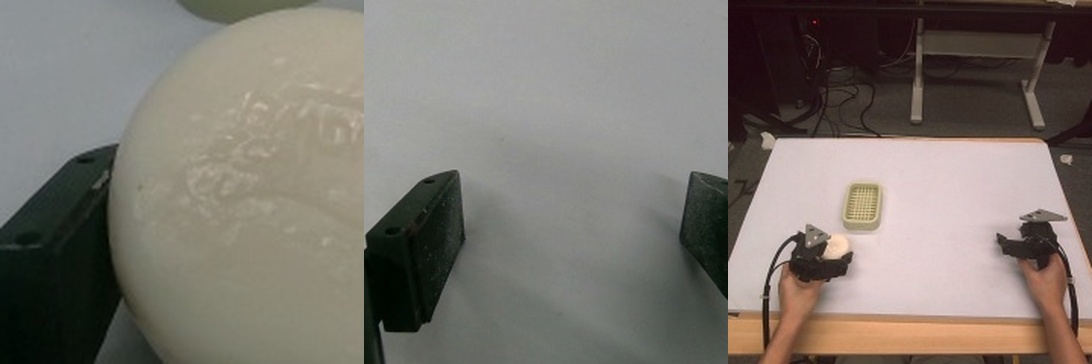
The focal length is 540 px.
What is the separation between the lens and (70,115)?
0.132 metres

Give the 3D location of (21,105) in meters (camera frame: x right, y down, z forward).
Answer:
(-0.038, -0.018, 0.134)

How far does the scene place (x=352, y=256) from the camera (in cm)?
6.4

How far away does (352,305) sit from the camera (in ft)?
0.203

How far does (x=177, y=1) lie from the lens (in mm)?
143

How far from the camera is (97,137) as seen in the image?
0.128 meters

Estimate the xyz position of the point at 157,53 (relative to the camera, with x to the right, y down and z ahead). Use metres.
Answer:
(-0.006, -0.033, 0.137)

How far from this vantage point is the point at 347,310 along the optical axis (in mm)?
62

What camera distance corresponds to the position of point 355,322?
6.1cm

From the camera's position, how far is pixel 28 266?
0.067 metres

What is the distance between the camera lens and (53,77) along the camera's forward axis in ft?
0.449
